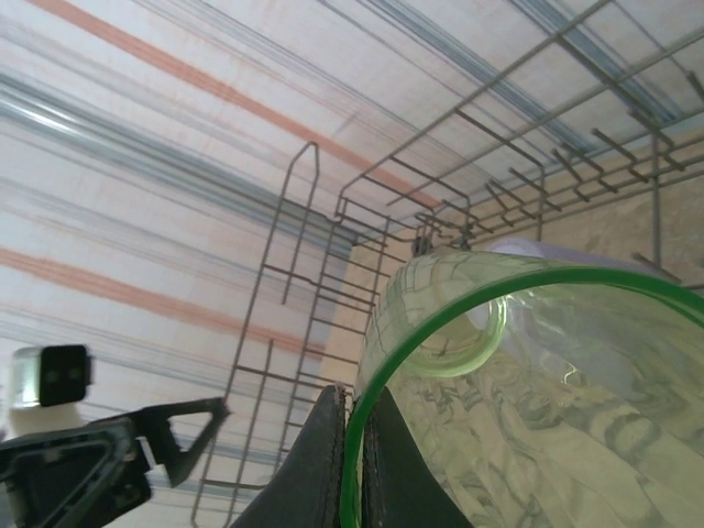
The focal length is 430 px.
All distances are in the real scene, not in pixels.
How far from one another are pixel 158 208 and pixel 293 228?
0.866 ft

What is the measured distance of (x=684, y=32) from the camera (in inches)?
12.91

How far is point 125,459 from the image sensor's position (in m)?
0.243

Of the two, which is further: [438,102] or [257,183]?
[257,183]

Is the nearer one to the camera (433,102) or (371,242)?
(433,102)

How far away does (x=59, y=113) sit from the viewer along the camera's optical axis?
730 mm

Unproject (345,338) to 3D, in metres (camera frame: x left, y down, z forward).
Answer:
(0.006, 0.142, 0.799)

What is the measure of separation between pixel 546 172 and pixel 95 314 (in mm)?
743

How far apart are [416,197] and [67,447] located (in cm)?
58.0

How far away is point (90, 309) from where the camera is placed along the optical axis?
0.746 m

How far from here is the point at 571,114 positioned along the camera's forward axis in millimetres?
439

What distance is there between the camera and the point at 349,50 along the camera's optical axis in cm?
44.5

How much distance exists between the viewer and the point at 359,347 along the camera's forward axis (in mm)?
745

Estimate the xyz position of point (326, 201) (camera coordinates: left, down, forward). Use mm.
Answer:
(45, -115, 839)

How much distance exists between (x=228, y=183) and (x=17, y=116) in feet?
1.172

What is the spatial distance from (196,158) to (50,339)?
395mm

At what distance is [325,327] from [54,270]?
0.505 meters

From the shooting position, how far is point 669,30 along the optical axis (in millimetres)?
330

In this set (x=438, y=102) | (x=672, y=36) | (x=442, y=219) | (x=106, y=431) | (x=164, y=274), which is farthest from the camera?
(x=164, y=274)

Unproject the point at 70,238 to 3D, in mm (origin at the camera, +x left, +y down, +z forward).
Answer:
(482, -40, 743)

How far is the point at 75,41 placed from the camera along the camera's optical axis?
1.818 feet

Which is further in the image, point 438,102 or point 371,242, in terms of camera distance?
point 371,242

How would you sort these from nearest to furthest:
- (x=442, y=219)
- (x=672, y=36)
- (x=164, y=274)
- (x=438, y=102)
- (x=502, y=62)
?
(x=672, y=36)
(x=502, y=62)
(x=438, y=102)
(x=442, y=219)
(x=164, y=274)
